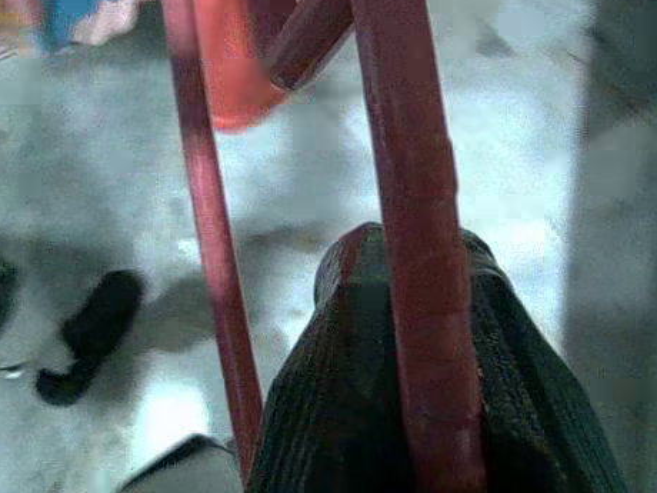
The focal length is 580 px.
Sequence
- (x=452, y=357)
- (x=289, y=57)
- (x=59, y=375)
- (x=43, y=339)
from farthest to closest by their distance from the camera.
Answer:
(x=59, y=375) → (x=43, y=339) → (x=289, y=57) → (x=452, y=357)

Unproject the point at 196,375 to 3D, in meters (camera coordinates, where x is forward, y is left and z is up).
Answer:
(0.760, 0.168, -0.164)

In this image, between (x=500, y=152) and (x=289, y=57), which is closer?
(x=289, y=57)

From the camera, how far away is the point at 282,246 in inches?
30.89

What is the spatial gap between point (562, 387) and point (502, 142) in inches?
30.97

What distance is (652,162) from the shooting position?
0.78m

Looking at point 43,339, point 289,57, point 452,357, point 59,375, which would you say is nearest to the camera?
point 452,357

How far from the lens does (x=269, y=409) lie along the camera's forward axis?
6.4 centimetres

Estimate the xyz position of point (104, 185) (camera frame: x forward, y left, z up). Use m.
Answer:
(0.846, 0.321, 0.089)

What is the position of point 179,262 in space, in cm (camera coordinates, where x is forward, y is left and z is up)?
(80.0, 20.2, -2.1)

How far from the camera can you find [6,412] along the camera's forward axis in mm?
782

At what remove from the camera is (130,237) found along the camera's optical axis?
820mm

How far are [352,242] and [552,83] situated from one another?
83.1 cm

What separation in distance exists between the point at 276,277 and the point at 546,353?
71.6cm

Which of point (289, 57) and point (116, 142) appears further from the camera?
point (116, 142)

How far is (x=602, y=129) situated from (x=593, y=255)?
0.19m

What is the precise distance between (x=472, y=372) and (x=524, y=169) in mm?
781

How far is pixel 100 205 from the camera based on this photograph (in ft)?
2.75

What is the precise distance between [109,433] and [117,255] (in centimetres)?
23.2

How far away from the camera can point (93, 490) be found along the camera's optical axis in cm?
74.3

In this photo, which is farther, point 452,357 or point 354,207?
point 354,207

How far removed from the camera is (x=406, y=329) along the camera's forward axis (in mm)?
60

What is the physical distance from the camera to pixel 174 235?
0.81 m
